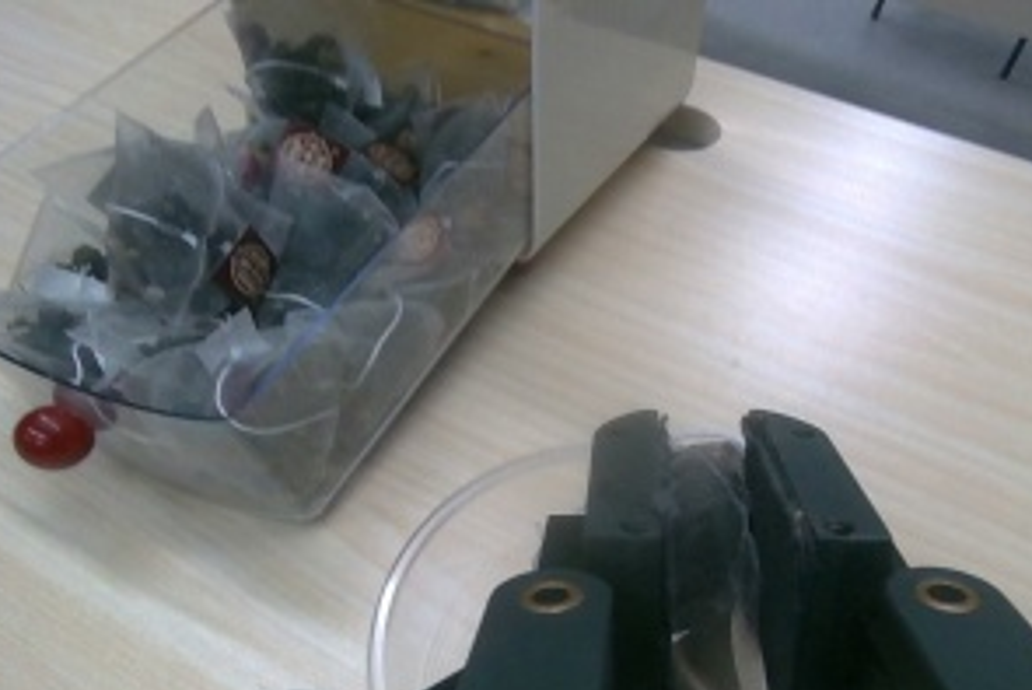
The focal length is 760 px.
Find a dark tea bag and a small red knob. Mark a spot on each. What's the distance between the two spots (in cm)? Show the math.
Dark tea bag: at (704, 597), depth ≈ 9.0 cm
Small red knob: at (57, 436), depth ≈ 19.5 cm
Difference across the image ≈ 15.8 cm
Depth difference = 19.5 − 9.0 = 10.5 cm
Straight-line distance = √(difference across the image² + depth difference²) = √(15.8² + 10.5²) = 19.0 cm
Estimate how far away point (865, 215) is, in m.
0.353
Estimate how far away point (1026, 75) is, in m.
1.908
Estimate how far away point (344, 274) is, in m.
0.239
